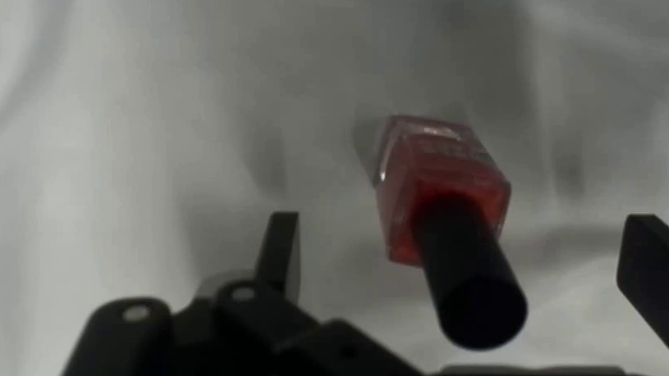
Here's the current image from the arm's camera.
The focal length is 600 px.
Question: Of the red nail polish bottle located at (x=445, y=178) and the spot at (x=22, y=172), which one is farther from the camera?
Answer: the spot at (x=22, y=172)

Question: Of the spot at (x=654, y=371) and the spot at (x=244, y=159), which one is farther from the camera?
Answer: the spot at (x=654, y=371)

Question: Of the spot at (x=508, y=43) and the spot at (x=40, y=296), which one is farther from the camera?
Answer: the spot at (x=40, y=296)

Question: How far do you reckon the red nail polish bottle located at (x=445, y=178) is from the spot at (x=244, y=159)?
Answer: 6.8 cm

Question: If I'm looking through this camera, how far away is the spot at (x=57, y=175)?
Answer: 18.6 cm

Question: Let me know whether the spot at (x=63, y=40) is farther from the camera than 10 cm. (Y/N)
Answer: Y

